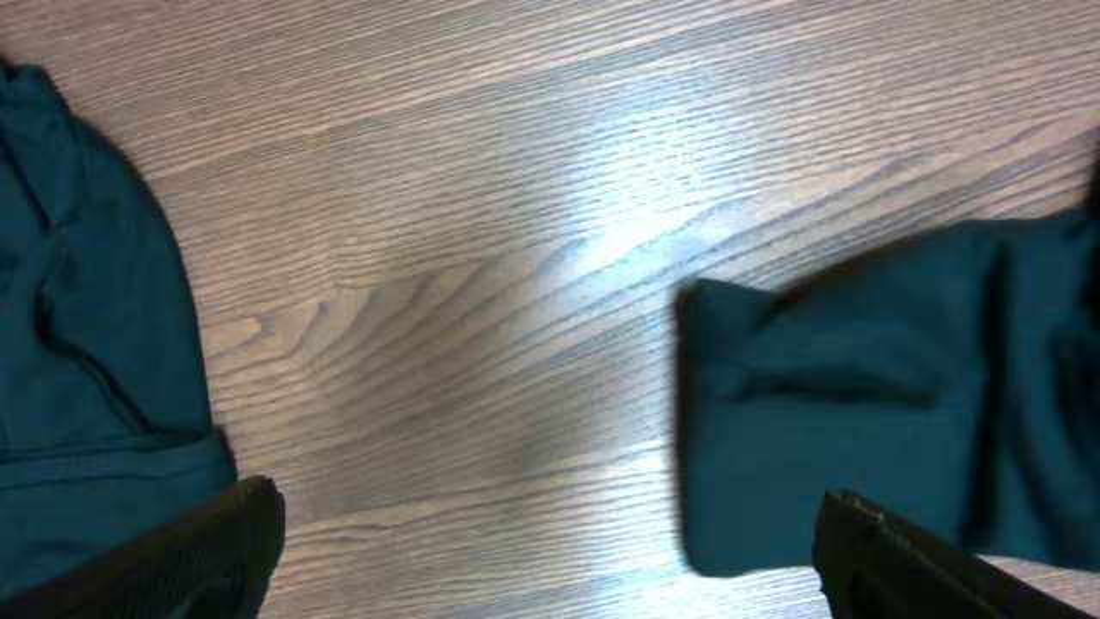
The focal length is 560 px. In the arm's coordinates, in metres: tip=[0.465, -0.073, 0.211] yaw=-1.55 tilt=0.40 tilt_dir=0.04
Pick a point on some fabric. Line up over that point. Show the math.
Fabric: pixel (116, 461)
Going straight down, the gripper lands at: (552, 348)
Offset right in the image ≈ -0.232 m
Offset up in the image ≈ -0.061 m
Image right, in the arm's axes = (cos(yaw), sin(yaw)) = (cos(-1.55), sin(-1.55)) = (0.021, -1.000)
Image up, in the arm's axes = (-sin(yaw), cos(yaw)) = (1.000, 0.021)
Move = offset right × image right + offset up × image up = -0.232 × (0.021, -1.000) + (-0.061) × (1.000, 0.021) = (-0.066, 0.231) m
Target = tip + move = (0.465, -0.073) + (-0.066, 0.231) = (0.399, 0.158) m
Distance to move = √((-0.066)² + 0.231²) = 0.240 m
Lined up to begin with (within 0.02 m)? 0.240 ≥ 0.02, so no
